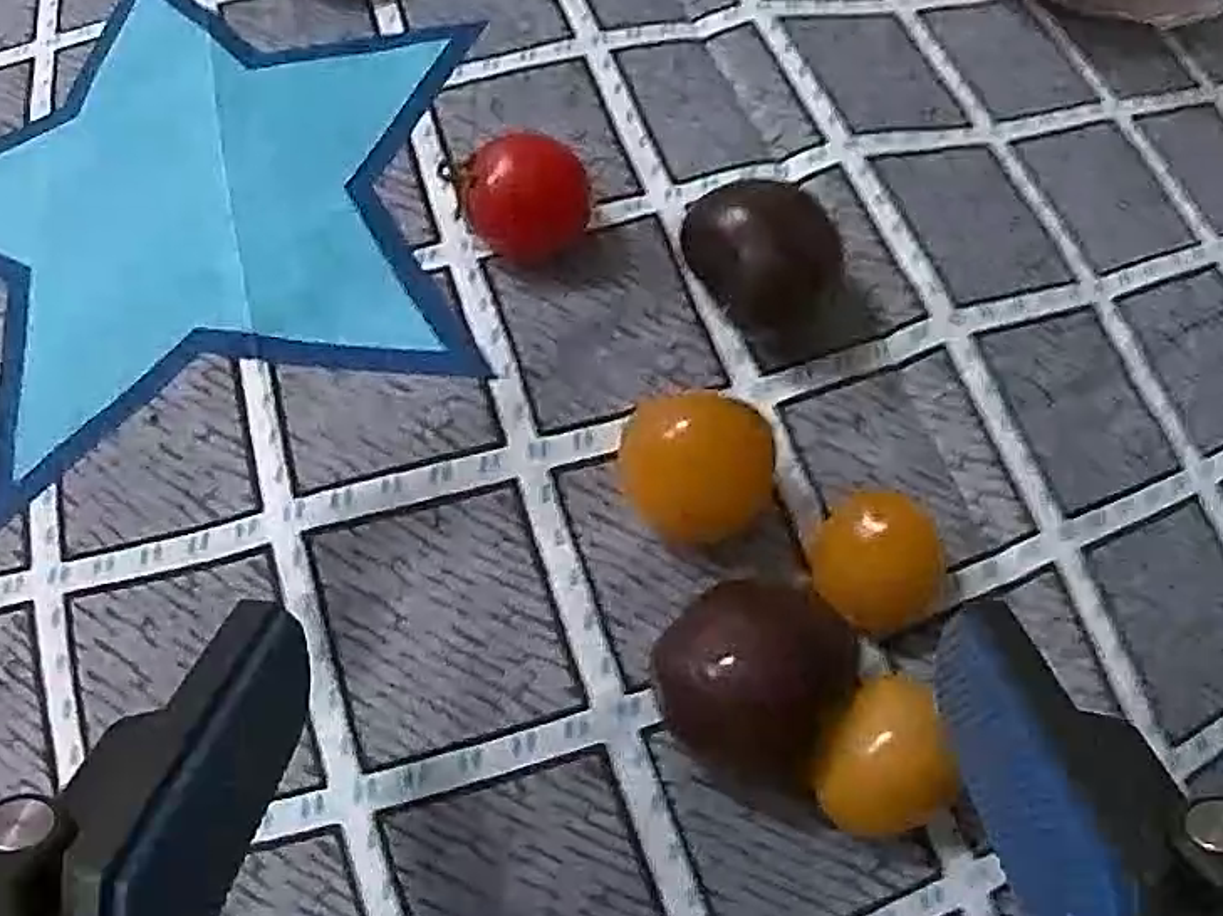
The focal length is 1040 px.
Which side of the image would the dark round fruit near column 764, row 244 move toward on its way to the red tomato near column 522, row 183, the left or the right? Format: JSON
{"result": "left"}
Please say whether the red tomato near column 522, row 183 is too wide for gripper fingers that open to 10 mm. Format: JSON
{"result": true}
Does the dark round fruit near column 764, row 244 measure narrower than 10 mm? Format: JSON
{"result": false}
